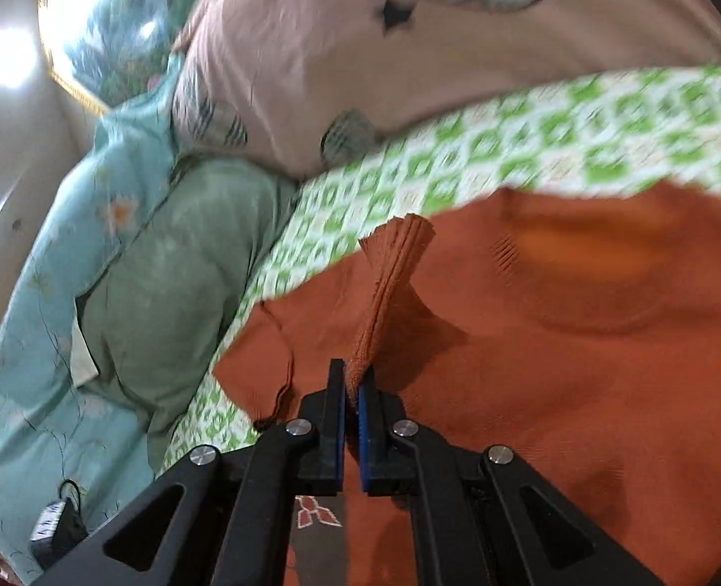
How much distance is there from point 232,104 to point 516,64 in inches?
16.68

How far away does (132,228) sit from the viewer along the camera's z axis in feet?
1.738

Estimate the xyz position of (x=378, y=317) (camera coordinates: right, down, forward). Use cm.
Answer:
(0.6, 0.9, 11.1)

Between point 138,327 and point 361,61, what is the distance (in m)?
0.530

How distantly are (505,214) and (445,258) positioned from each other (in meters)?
0.061

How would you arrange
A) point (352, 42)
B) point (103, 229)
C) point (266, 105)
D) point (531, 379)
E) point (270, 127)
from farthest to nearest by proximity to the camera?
1. point (103, 229)
2. point (270, 127)
3. point (266, 105)
4. point (352, 42)
5. point (531, 379)

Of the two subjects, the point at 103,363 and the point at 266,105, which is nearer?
the point at 266,105

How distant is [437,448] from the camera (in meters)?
0.072

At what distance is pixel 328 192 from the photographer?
449 millimetres

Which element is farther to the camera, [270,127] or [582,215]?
[270,127]

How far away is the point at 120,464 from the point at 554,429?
27.21 inches

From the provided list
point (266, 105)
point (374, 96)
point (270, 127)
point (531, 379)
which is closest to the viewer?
point (531, 379)

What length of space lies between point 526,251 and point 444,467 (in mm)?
176

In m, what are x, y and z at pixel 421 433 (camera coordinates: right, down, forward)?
(0.017, 0.039, 0.078)

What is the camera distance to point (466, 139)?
0.929ft

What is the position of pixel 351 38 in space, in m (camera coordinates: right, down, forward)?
(-0.006, -0.271, 0.246)

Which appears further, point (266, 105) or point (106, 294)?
point (106, 294)

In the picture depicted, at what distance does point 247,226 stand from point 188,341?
0.231 meters

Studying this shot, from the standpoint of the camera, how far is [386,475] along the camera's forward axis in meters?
0.066

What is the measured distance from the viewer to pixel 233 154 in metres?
0.545

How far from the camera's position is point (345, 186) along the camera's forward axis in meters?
0.419

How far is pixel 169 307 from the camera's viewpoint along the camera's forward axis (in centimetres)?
45.8

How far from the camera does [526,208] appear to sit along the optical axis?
0.202 meters
